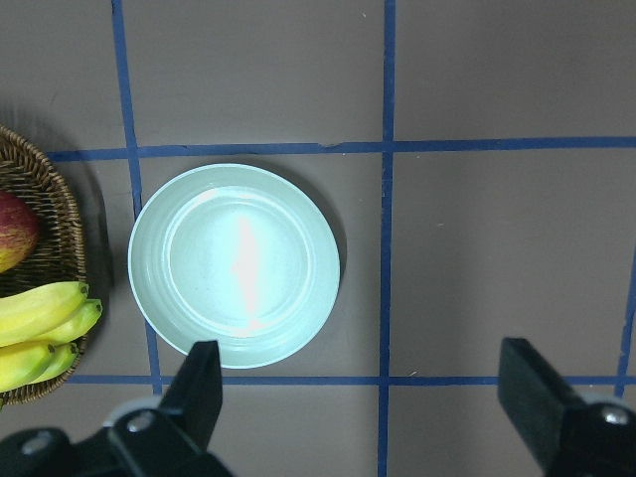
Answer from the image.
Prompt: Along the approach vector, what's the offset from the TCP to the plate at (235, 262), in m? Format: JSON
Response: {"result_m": 0.289}

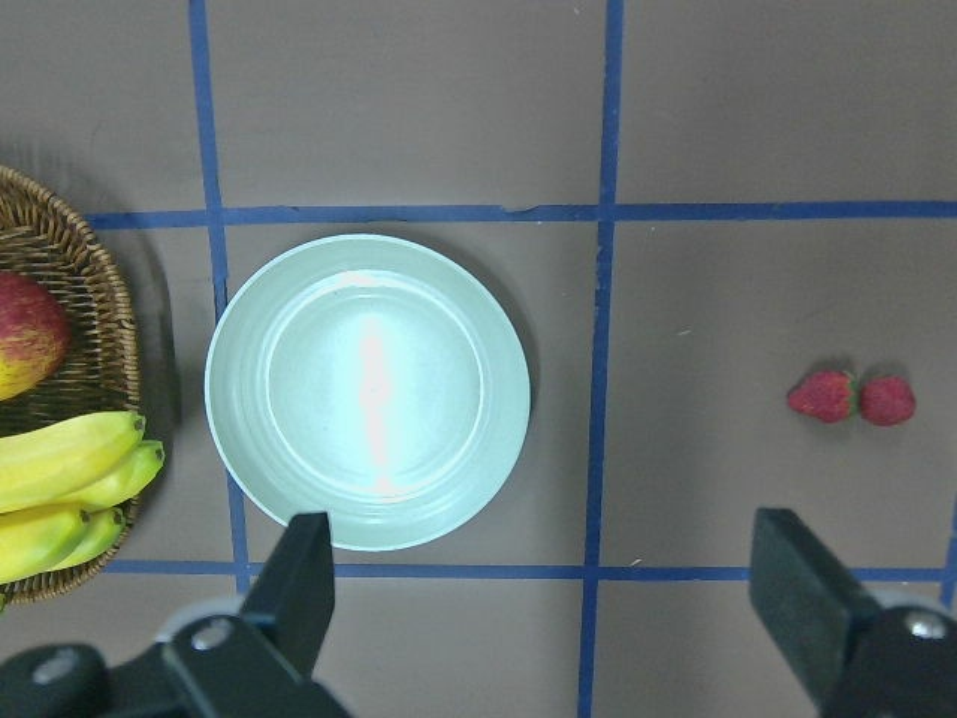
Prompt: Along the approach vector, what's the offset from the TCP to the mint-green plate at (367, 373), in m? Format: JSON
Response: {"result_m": 0.282}

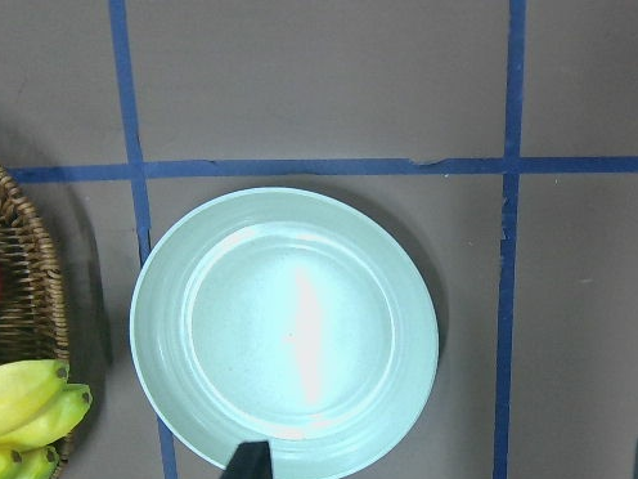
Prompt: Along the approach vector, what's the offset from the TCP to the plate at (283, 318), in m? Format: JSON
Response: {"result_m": 0.242}

